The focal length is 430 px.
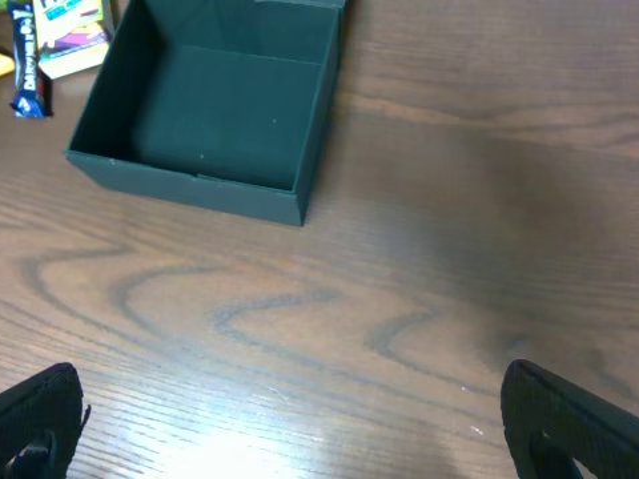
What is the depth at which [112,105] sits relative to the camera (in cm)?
38.3

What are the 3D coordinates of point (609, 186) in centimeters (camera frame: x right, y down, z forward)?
(26.0, -4.8, 40.8)

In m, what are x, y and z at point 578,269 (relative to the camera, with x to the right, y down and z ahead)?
(0.221, 0.026, 0.388)

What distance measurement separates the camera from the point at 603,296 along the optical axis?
38.1 cm

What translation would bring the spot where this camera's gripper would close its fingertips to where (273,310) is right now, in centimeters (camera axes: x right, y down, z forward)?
(-3.3, 2.8, 28.3)

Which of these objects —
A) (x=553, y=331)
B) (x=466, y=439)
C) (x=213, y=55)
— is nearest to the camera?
(x=466, y=439)

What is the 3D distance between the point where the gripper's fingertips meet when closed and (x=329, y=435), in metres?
0.284

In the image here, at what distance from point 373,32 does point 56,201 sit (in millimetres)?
369

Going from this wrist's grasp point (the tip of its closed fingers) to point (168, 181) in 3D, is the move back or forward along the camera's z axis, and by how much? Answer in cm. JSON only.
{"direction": "forward", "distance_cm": 25.7}

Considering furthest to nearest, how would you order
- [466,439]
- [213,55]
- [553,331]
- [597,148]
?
[213,55] > [597,148] > [553,331] > [466,439]

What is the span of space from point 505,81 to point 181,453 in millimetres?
455

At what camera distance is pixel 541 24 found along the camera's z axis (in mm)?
460

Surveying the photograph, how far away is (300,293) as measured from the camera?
0.382 meters

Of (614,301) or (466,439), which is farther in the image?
(614,301)

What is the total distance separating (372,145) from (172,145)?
0.198 meters

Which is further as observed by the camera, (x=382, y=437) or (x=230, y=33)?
(x=230, y=33)

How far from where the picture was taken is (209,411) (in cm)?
35.4

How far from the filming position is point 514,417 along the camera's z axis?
0.300ft

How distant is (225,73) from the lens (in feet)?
1.461

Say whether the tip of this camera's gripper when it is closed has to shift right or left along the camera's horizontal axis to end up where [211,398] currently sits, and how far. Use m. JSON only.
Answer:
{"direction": "left", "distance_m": 0.084}

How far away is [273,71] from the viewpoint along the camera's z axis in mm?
445

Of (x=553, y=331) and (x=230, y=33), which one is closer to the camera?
(x=553, y=331)

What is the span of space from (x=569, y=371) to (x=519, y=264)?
93mm

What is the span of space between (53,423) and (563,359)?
0.383 meters

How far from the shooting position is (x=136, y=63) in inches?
16.07

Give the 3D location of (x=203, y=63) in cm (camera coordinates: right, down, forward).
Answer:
(-12.4, -18.8, 44.9)

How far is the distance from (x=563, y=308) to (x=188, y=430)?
0.330 meters
